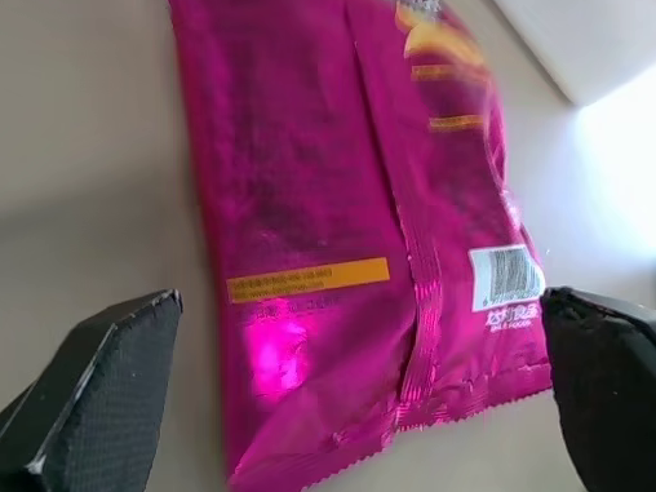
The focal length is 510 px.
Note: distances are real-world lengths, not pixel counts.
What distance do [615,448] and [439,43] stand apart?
154 millimetres

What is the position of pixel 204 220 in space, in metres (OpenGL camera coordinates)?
(-0.033, 0.007, -0.135)

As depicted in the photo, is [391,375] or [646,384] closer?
[646,384]

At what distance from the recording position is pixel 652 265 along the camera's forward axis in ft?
1.09

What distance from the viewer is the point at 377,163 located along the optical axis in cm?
15.7

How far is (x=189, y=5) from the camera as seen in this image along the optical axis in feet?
0.50

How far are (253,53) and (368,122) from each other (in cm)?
4.0

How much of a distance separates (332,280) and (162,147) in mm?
65

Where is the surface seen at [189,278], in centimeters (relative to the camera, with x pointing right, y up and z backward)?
(-3.7, -0.9, -13.5)

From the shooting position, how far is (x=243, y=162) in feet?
0.46

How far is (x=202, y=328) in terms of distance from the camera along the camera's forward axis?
129 millimetres

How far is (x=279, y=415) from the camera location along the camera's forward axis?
11.7 centimetres

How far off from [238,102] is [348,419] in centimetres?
9.2

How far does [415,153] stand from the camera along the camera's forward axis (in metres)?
0.17

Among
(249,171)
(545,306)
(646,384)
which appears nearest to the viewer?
(646,384)

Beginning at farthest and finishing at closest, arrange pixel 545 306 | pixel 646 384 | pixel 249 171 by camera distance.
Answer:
pixel 249 171 → pixel 545 306 → pixel 646 384

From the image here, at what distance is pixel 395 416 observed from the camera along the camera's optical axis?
14.1cm

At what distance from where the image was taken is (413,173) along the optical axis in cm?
16.1

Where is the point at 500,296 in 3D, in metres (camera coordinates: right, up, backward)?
(0.055, -0.016, -0.164)

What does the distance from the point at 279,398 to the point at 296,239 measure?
1.62 inches

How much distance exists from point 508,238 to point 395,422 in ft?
0.24

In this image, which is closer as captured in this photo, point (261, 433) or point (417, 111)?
point (261, 433)

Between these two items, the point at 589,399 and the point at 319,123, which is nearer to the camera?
the point at 589,399
